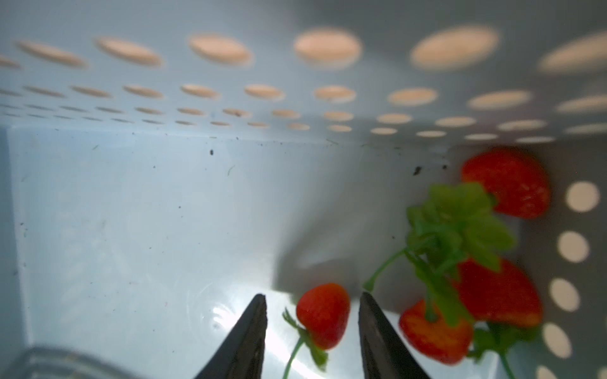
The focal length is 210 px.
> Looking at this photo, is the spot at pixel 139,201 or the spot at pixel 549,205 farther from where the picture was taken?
The spot at pixel 139,201
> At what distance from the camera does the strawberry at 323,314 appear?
9 cm
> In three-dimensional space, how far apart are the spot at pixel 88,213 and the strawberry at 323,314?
14 cm
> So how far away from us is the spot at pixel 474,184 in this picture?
7 cm
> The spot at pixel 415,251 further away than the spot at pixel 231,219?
No
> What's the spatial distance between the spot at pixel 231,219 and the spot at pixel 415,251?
9 cm
